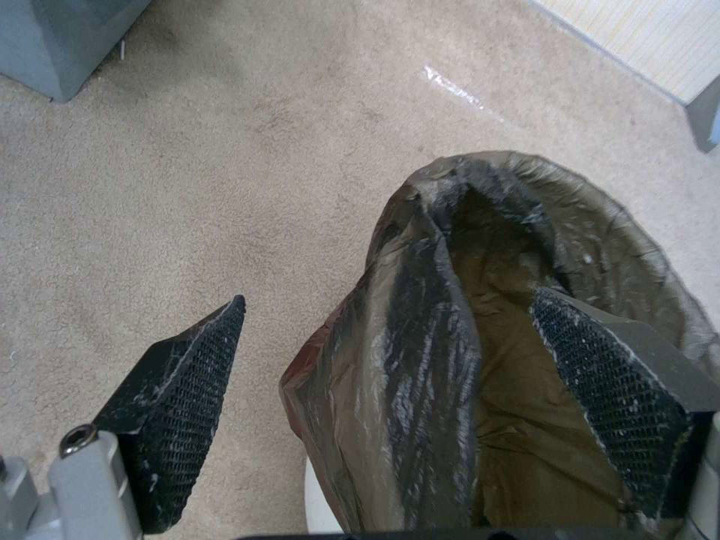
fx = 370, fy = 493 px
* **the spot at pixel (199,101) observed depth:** 47.5 centimeters
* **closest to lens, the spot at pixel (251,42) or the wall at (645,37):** the spot at pixel (251,42)
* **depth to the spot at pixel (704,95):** 97.7 centimeters
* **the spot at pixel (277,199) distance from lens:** 46.6 centimeters
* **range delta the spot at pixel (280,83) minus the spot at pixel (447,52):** -16.7 centimeters
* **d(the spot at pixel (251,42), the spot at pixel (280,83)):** 6.7 centimeters
